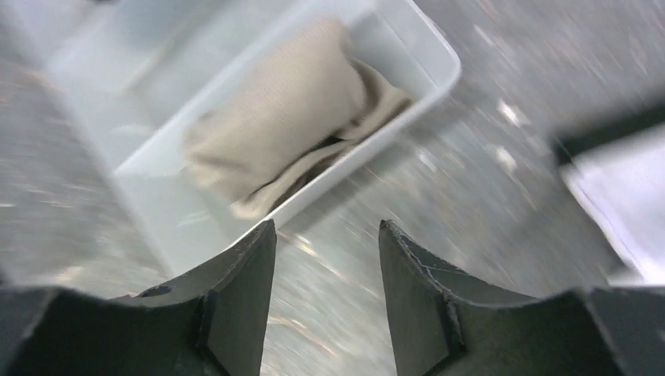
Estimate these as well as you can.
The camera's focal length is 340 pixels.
Query: The tray at (392, 31) — depth (inches)?
Result: That's 7.8 inches.
Query: Give me the direct distance from the surface at (574, 101) to the tray at (392, 31). Use inches.
Result: Somewhere around 4.2 inches.
Query: Does the surface at (232, 174) sit beyond the 10 inches mark from the camera?
Result: No.
Query: Which is the far one, the surface at (325, 93) or the surface at (444, 215)?
Result: It's the surface at (444, 215).
Query: Tell me which of the surface at (360, 131) and the surface at (107, 149) sits nearer to the lens.
Result: I'd say the surface at (360, 131).
Query: Give the depth of the surface at (574, 101) relative to the camera. Use inches.
Result: Around 7.1 inches.
Query: Not the pixel distance, the real one: how far is the surface at (107, 149) from the surface at (444, 215) (inches)?
Result: My estimate is 9.5 inches.
Query: In this picture, how far from the camera is the surface at (254, 103) (inches)?
Result: Maybe 6.2 inches.
